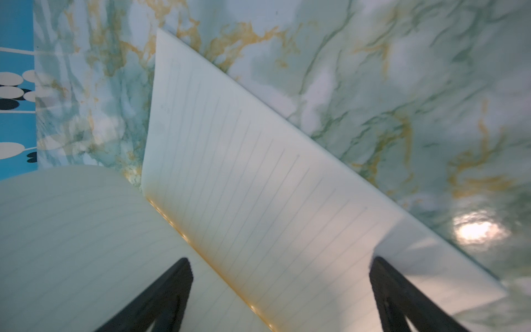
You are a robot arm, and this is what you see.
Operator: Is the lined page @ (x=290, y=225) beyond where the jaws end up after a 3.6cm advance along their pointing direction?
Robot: No
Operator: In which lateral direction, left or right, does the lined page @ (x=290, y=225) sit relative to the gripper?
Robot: right
